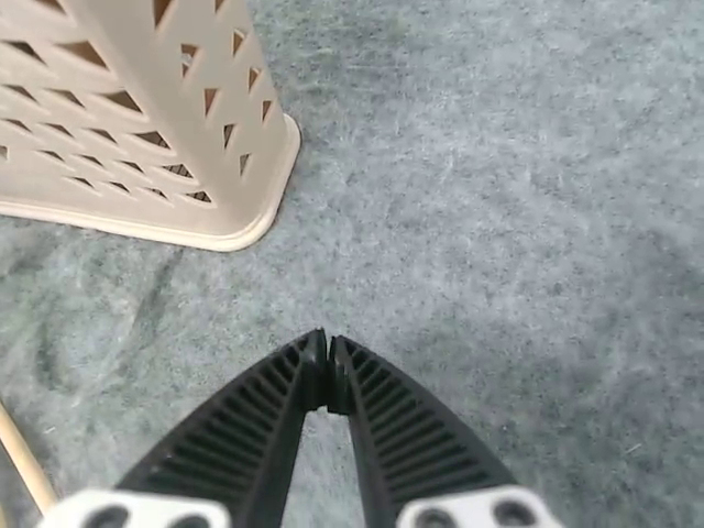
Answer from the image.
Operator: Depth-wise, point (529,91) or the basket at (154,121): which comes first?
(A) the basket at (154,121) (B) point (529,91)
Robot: (A) the basket at (154,121)
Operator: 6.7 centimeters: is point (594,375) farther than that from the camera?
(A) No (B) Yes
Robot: (B) Yes
